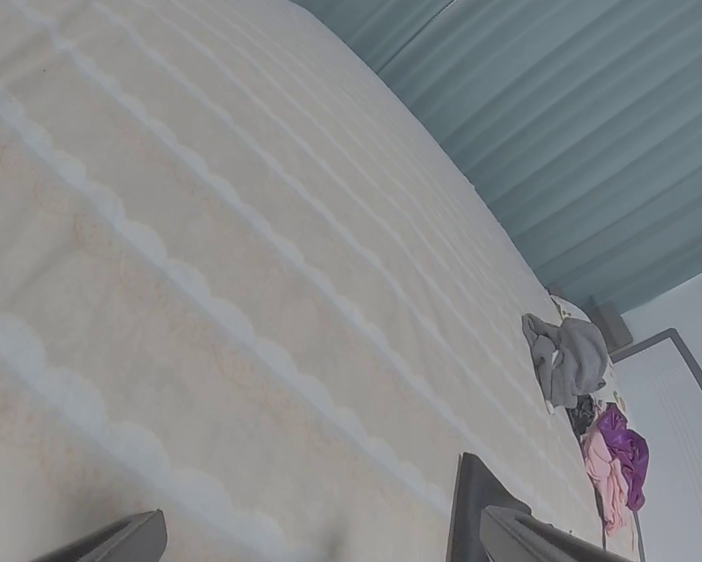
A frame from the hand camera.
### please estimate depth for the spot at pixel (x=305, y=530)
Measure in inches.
Roughly 4.8 inches

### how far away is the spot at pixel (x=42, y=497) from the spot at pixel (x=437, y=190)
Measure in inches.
Roughly 28.0 inches

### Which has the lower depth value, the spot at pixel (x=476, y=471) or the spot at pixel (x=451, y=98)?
The spot at pixel (x=476, y=471)

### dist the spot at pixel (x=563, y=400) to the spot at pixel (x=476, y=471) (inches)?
Roughly 14.6 inches

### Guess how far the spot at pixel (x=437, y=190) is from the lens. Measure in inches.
Roughly 26.8 inches

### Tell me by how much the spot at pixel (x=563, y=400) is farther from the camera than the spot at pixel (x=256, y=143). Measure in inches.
Roughly 8.6 inches

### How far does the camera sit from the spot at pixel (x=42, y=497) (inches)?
Roughly 2.6 inches

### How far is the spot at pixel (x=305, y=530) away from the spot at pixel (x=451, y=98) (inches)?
Roughly 64.9 inches

